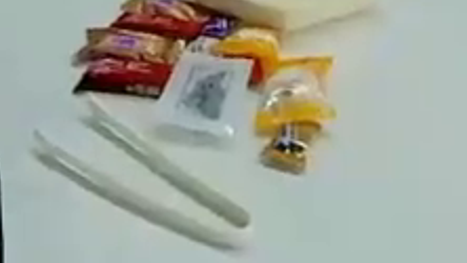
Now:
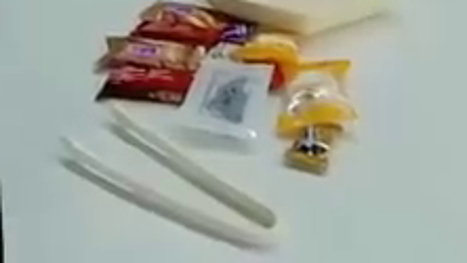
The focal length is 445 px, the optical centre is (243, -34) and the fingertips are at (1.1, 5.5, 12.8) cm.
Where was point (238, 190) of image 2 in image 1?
[212, 188]
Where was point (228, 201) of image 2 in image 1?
[201, 200]
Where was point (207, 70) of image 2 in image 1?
[185, 64]
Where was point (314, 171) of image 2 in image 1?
[291, 170]
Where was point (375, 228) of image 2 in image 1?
[352, 229]
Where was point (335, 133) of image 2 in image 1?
[313, 131]
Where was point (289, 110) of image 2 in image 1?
[267, 107]
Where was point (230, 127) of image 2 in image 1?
[207, 123]
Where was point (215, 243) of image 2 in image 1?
[189, 242]
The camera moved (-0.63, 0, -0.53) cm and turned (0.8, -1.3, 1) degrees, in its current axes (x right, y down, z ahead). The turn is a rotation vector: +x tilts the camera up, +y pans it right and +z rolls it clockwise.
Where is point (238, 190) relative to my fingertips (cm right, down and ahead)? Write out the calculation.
In image 1: (212, 188)
Lens distortion: too large to triangulate
Depth by eye: about 22.2 cm
Right of the camera: about -0.3 cm
Down from the camera: about 12.3 cm
Offset = (right, down, depth) - fingertips = (-0.3, 12.3, 22.2) - (1.1, 5.5, 12.8) = (-1.4, 6.8, 9.4) cm
Between the fingers? no
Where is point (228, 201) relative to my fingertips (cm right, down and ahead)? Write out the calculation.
In image 1: (201, 200)
Lens distortion: too large to triangulate
Depth by eye: about 22.3 cm
Right of the camera: about -0.9 cm
Down from the camera: about 13.1 cm
Offset = (right, down, depth) - fingertips = (-0.9, 13.1, 22.3) - (1.1, 5.5, 12.8) = (-2.0, 7.6, 9.5) cm
Between the fingers? no
